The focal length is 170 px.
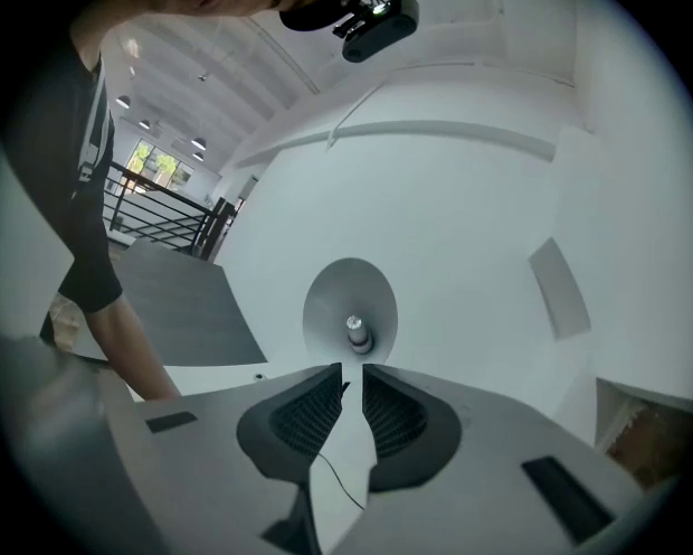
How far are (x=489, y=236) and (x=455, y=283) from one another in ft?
0.563

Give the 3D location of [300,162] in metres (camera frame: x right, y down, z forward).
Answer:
(-0.358, -0.876, 1.126)

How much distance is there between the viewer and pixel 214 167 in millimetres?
3922

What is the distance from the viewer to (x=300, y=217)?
33.91 inches

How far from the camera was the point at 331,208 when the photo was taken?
74.7 cm

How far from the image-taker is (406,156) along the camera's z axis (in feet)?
2.021

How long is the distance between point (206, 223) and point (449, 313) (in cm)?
341.4

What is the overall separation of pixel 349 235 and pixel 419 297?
13.86 inches

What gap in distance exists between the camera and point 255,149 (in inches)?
86.56

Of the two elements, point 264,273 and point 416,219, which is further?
point 264,273

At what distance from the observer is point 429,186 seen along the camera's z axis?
0.519 m

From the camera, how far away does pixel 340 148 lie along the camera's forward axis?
901mm

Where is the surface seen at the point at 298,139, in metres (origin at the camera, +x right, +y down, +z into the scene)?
(-0.431, -1.235, 1.238)

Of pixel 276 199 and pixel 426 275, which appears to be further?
pixel 276 199

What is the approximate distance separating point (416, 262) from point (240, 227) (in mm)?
1509

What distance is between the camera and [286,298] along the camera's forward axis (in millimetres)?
728

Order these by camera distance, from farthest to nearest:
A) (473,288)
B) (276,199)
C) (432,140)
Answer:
(276,199) → (432,140) → (473,288)

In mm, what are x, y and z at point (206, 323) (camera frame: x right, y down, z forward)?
(-655, 213, 641)

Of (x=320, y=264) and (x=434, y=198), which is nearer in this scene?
(x=434, y=198)

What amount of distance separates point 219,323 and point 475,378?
1.018 metres

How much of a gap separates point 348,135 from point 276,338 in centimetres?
125.0

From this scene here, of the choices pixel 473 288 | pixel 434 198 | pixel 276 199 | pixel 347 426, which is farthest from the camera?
pixel 276 199

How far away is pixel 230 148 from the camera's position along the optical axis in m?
3.680
